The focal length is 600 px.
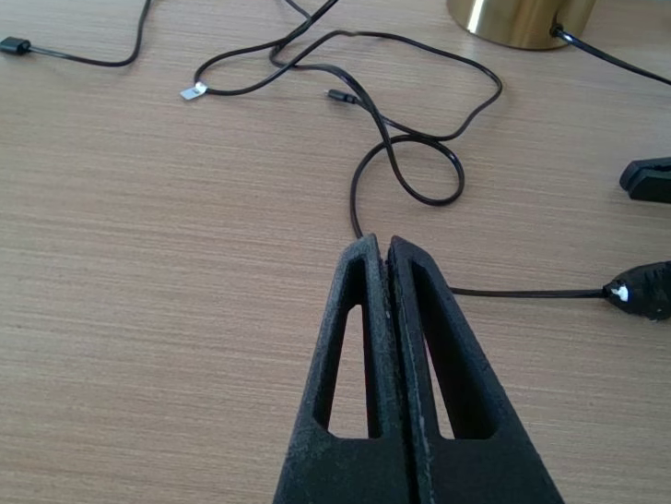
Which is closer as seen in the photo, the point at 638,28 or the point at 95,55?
the point at 95,55

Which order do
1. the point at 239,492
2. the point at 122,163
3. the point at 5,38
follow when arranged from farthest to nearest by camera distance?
1. the point at 5,38
2. the point at 122,163
3. the point at 239,492

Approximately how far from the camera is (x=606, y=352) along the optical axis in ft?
1.022

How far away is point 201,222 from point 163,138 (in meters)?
0.079

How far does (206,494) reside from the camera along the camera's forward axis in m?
0.249

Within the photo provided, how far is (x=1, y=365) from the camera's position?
27.9 cm

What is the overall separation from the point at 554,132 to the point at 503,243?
0.117 m

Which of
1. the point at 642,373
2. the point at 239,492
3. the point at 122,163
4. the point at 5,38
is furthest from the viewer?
the point at 5,38

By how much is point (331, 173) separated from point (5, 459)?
0.234 m

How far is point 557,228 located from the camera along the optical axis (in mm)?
364

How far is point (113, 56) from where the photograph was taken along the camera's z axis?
436 mm

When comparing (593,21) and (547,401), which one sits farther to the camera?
(593,21)

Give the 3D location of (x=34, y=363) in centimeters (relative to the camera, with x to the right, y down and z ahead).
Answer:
(-14.5, 5.3, 28.1)

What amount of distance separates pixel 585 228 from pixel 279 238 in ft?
0.618

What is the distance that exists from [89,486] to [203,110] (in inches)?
9.93

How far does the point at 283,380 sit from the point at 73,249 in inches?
5.51

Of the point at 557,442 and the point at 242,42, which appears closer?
the point at 557,442

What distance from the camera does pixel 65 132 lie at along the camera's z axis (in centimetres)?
38.3

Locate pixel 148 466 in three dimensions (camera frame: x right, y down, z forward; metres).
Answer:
(-0.082, 0.094, 0.254)

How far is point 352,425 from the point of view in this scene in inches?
10.64

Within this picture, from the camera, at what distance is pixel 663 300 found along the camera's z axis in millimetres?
317

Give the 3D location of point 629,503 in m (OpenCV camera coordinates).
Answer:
(0.132, 0.113, 0.261)

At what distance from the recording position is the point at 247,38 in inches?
18.22
